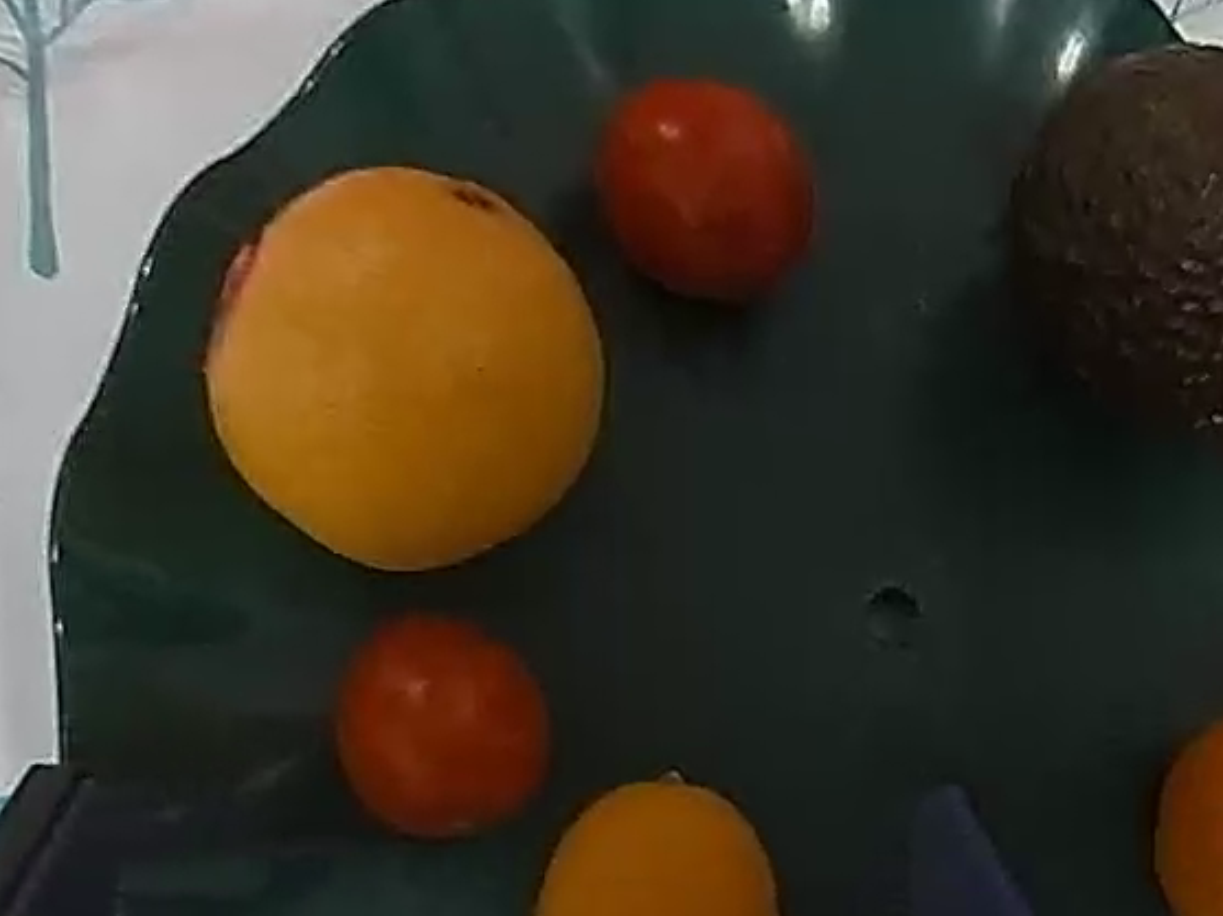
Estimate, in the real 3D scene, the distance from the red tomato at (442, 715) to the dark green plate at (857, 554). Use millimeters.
71 mm
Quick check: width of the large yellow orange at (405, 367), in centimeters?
5.2 cm
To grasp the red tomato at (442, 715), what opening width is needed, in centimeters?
2.8 cm
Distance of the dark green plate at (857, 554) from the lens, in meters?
0.201 m
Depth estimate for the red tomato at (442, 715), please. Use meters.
0.171 m
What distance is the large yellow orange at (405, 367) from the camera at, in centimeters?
16.4 cm
